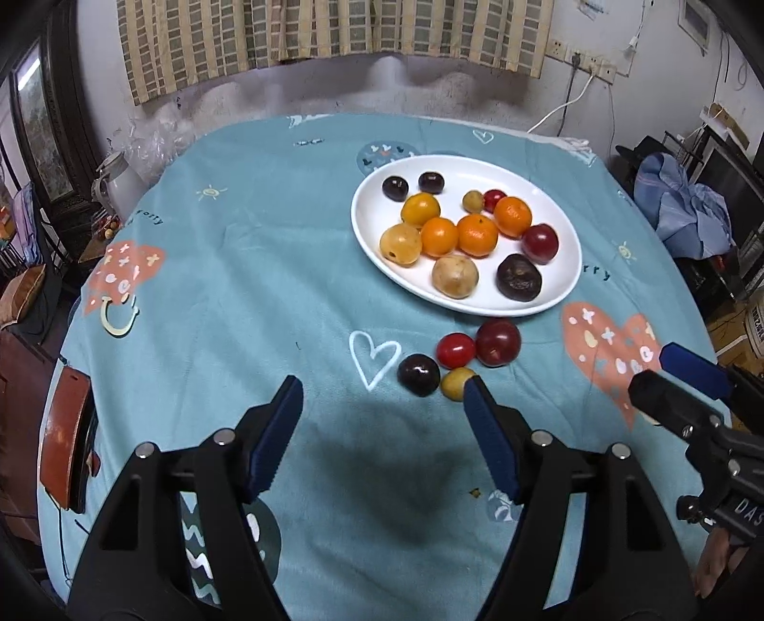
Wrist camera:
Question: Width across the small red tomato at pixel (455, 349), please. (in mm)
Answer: I'd estimate 31 mm.

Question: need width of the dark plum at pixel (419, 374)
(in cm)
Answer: 3.3 cm

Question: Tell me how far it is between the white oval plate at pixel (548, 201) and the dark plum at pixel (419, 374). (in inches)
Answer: They're about 11.1 in apart.

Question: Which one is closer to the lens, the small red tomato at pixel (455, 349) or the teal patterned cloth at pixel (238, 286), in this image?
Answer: the small red tomato

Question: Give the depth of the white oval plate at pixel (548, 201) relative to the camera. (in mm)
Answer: Maybe 314 mm.

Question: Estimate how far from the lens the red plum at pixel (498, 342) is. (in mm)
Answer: About 208 mm from the camera.

